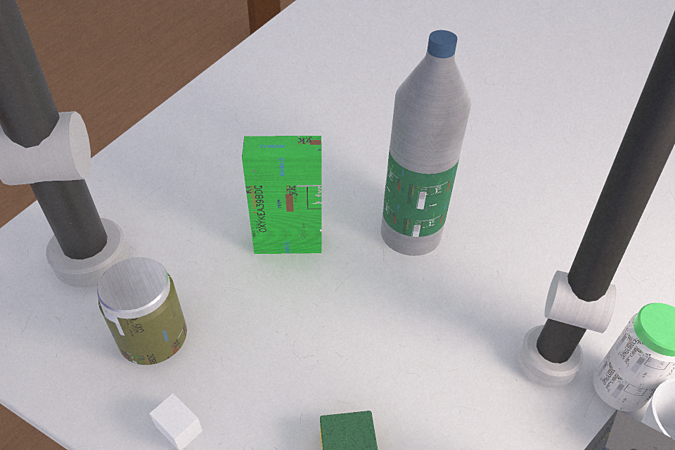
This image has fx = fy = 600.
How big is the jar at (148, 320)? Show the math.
Physical span ≈ 12.9 cm
Opposite edges: (120, 261), (166, 359)
Span in the image = sqrt((166 - 120)^2 + (359 - 261)^2) = 108 px
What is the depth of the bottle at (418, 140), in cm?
71.0
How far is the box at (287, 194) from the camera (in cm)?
75.4
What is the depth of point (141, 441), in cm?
65.7
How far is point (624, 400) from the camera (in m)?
0.670
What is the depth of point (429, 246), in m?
0.833
